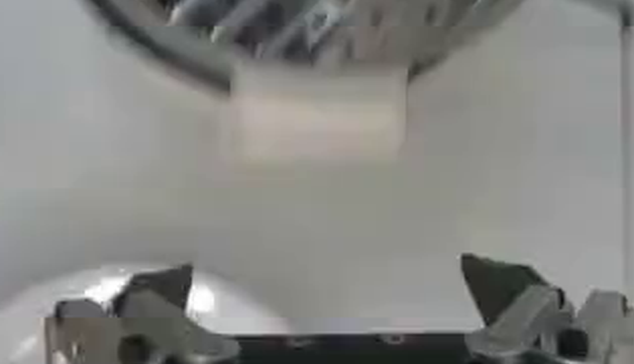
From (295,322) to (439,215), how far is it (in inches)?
5.44

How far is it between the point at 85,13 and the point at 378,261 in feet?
0.957

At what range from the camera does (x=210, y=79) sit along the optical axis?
331 mm

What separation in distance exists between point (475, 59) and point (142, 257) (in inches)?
12.05

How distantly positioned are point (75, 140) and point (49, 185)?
0.037 meters

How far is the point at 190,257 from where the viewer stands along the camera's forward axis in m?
0.487

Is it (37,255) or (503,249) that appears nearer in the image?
(37,255)

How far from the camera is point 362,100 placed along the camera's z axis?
31.0cm

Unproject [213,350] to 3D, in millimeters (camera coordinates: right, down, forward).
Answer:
(-20, 32, 128)

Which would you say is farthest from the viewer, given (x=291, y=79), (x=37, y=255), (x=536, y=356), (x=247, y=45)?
(x=37, y=255)

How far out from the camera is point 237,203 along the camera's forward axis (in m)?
0.496

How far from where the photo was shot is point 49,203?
1.546ft

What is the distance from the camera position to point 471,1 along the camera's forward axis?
0.382 m

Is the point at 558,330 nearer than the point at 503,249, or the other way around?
the point at 558,330

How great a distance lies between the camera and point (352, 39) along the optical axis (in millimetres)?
373

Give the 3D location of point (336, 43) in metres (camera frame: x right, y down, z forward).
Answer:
(0.011, -0.079, 0.371)

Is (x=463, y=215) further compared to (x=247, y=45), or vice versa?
(x=463, y=215)

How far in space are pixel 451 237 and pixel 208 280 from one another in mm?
191

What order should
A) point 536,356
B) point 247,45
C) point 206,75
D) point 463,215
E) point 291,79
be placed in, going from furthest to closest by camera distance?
point 463,215, point 247,45, point 206,75, point 291,79, point 536,356

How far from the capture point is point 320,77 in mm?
301

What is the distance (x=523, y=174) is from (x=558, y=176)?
1.18 inches

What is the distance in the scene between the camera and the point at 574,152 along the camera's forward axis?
1.802 feet

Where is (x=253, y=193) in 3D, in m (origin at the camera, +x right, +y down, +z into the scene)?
(-0.048, 0.007, 0.499)
